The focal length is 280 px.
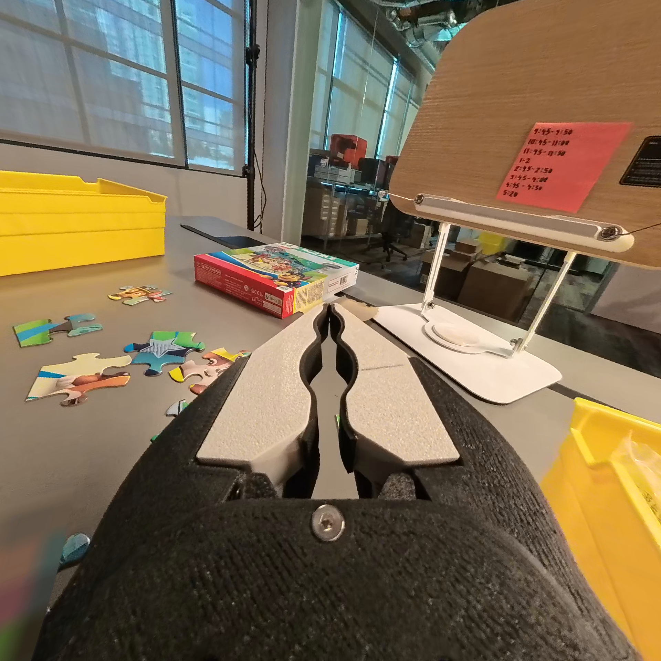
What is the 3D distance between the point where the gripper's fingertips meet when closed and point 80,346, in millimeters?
257

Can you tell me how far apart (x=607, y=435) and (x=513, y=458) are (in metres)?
0.09

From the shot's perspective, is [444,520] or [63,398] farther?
[63,398]

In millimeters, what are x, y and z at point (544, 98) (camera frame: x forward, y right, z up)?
(284, 219, 238)

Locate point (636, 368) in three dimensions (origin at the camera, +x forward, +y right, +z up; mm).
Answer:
(2009, 2213, -273)

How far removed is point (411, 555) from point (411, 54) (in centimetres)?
617.0

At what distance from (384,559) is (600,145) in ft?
1.24

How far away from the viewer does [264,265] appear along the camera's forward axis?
16.76 inches

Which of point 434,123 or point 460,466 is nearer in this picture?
point 460,466

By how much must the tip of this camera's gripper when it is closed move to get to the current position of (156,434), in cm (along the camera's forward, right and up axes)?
(3.5, -11.8, -8.4)

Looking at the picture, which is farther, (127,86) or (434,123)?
(127,86)

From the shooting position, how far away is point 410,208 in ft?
1.25

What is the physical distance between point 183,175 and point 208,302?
315.8cm

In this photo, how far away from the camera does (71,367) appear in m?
0.23

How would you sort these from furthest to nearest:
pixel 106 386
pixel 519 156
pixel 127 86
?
pixel 127 86 > pixel 519 156 > pixel 106 386

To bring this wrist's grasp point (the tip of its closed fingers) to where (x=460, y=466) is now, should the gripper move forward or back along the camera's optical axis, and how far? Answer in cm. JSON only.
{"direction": "back", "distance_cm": 9.0}

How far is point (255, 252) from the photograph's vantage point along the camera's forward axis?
1.579 ft

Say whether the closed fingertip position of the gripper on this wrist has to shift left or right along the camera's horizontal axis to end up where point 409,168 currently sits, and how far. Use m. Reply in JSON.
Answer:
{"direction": "right", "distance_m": 0.110}

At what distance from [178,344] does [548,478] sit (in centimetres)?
30.5

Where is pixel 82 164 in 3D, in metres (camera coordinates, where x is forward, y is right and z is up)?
(2.220, -1.988, 1.330)

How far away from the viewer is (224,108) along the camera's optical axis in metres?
2.94

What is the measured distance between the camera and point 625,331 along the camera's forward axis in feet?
8.94

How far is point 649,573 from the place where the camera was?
0.233 ft

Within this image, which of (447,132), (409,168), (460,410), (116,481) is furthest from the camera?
(409,168)

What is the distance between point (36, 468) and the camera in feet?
0.52

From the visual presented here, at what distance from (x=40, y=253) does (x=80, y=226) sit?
61mm

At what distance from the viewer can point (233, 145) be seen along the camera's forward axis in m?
3.16
